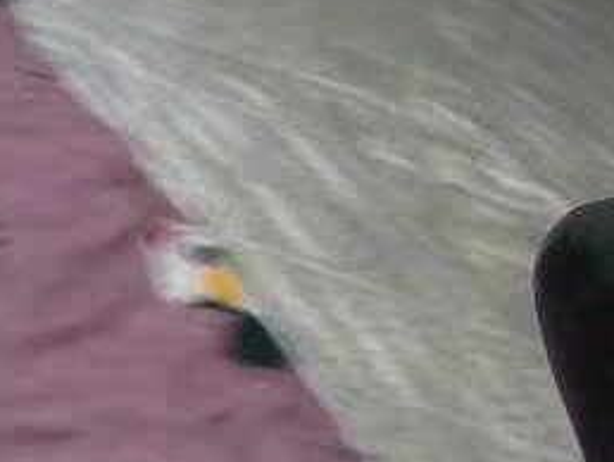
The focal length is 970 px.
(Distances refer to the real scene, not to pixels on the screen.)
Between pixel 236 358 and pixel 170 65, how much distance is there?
38.2 cm

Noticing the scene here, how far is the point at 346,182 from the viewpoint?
0.813 metres

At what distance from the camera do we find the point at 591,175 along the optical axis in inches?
37.58

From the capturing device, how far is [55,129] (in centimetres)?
69.6

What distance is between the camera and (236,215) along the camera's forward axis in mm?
731

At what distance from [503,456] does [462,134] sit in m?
0.392

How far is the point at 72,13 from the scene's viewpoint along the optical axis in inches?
35.37

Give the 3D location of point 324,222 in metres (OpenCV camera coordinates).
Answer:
(0.012, -0.006, 0.758)

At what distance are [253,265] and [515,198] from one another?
0.951ft

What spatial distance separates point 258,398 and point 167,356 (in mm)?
58

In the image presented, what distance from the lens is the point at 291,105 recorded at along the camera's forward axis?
885 mm

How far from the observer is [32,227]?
607 mm

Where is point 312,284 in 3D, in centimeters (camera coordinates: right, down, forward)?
(0.3, 3.8, 69.6)

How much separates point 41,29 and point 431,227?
390 millimetres

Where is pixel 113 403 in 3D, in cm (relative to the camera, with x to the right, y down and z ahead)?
(-10.6, 9.4, 51.8)

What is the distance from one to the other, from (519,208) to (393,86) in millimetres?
192

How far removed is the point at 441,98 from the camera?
0.985 m

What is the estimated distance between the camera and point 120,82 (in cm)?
82.6
